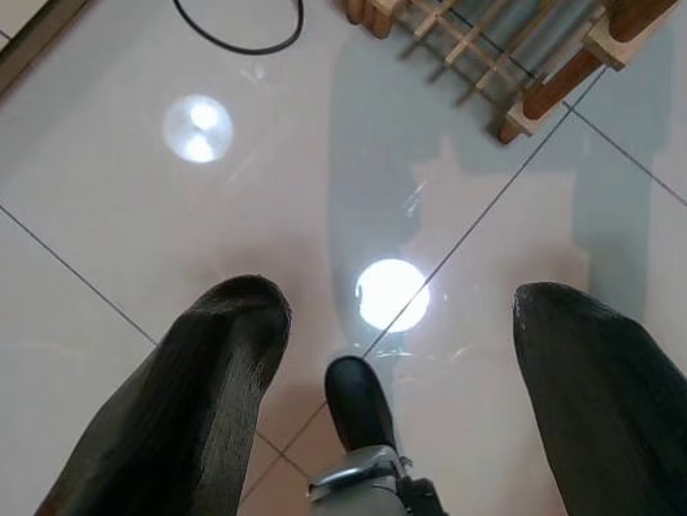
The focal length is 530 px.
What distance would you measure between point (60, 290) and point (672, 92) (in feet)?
2.78

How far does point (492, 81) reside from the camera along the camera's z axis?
0.68 m

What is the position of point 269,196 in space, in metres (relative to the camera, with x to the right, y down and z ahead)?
(-0.096, -0.080, 0.689)

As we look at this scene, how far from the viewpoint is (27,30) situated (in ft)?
1.98

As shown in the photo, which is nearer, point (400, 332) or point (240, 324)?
point (240, 324)

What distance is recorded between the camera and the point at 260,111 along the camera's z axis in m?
0.69

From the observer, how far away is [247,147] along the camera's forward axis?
0.69m

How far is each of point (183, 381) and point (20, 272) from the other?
0.75m

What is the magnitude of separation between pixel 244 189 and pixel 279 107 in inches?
4.59

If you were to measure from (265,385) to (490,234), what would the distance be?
0.62 metres

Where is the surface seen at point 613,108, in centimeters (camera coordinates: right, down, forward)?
(35.6, -19.7, 67.8)

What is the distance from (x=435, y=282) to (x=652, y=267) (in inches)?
11.37

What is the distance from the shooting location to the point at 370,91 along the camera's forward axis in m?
0.68

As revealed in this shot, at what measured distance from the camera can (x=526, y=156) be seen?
684 millimetres

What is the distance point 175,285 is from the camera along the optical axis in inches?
27.25

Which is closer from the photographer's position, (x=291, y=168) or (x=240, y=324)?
(x=240, y=324)

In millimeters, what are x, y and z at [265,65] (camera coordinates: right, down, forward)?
(-102, -252, 687)

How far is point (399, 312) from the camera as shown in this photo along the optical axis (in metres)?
0.69

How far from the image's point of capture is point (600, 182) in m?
0.68

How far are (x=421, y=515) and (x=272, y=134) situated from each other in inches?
20.07

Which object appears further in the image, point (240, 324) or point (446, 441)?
point (446, 441)
